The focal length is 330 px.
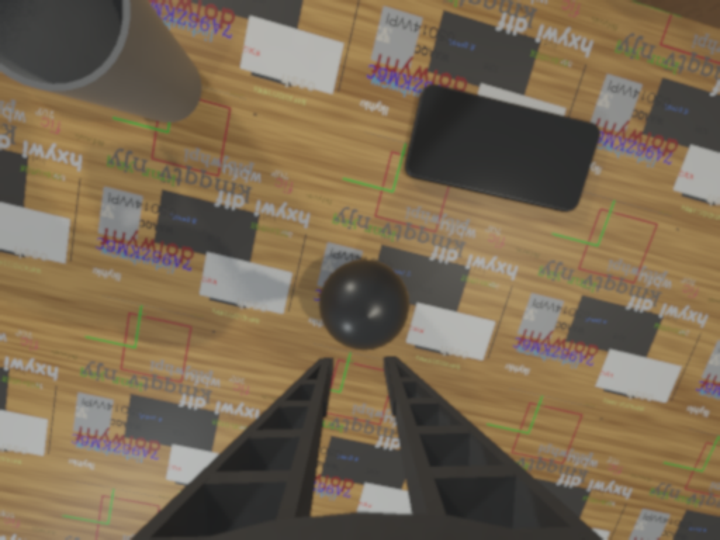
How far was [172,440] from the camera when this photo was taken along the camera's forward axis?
296mm

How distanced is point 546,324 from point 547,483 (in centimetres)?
15.8

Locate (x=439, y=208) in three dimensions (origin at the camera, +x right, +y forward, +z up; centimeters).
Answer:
(6.4, 26.9, 4.9)

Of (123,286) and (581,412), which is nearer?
(123,286)

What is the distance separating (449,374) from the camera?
11.55 inches

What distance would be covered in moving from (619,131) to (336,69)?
22.7 centimetres

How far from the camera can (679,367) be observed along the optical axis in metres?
0.30

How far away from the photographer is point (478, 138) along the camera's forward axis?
253 mm

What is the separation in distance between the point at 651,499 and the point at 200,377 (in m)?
0.44

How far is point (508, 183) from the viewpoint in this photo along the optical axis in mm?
259

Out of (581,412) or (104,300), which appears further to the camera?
(581,412)

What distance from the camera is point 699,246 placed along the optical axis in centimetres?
28.0

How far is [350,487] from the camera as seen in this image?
310 mm

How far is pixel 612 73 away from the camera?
0.26 metres

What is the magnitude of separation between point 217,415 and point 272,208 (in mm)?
188

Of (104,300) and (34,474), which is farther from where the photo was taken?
(34,474)

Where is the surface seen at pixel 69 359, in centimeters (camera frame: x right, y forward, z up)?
(-24.5, 28.1, -7.5)
